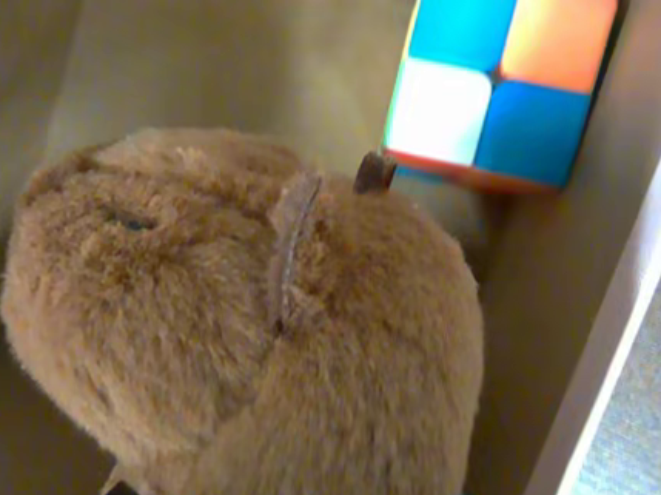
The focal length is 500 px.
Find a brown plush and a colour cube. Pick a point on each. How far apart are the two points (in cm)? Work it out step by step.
Brown plush: at (241, 306), depth ≈ 6.9 cm
Colour cube: at (501, 63), depth ≈ 13.0 cm
Gap across the image ≈ 8.6 cm
Depth gap = 13.0 - 6.9 = 6.1 cm
Distance = √(gap across the image² + depth gap²) = √(8.6² + 6.1²) = 10.5 cm
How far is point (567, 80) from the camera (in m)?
0.129
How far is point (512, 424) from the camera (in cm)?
10.9
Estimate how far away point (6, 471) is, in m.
0.145
